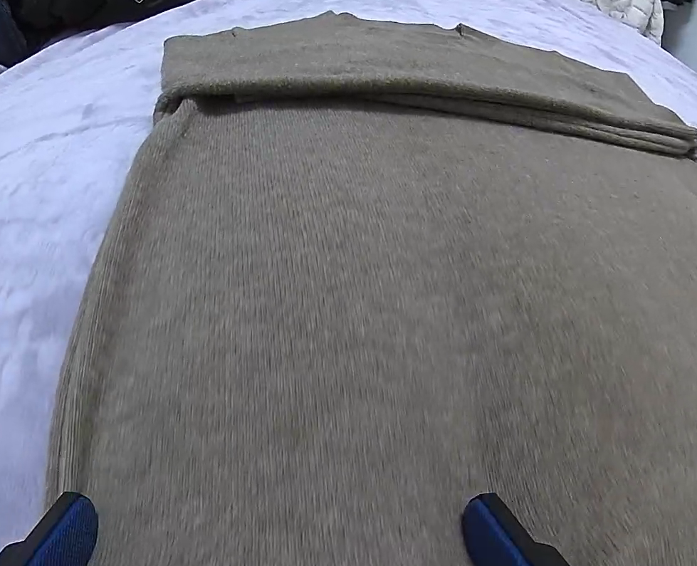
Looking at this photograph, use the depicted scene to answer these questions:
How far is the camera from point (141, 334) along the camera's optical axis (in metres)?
0.119

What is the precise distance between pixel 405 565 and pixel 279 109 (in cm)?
22.7

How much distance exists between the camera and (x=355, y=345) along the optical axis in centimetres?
12.3

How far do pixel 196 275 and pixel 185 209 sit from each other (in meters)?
0.040

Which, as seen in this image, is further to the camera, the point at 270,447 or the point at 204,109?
the point at 204,109

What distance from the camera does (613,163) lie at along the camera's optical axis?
23.8 centimetres

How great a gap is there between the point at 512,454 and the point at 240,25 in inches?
18.44

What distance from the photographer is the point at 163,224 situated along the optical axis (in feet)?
0.513

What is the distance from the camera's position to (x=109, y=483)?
0.285ft

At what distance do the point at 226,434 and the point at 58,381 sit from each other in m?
0.055

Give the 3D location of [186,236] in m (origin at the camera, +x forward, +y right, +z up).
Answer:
(0.152, -0.058, 0.018)

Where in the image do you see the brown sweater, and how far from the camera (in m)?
(415, 329), 0.129 m

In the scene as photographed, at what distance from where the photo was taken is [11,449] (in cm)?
8.9

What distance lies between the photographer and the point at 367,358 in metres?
0.120

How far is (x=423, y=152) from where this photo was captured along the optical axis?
0.680 feet

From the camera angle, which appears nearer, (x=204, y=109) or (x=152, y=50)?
(x=204, y=109)

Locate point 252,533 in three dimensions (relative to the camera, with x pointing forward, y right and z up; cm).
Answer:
(8.4, -2.0, -5.5)

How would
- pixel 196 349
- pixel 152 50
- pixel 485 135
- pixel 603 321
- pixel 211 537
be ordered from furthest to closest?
pixel 152 50, pixel 485 135, pixel 603 321, pixel 196 349, pixel 211 537
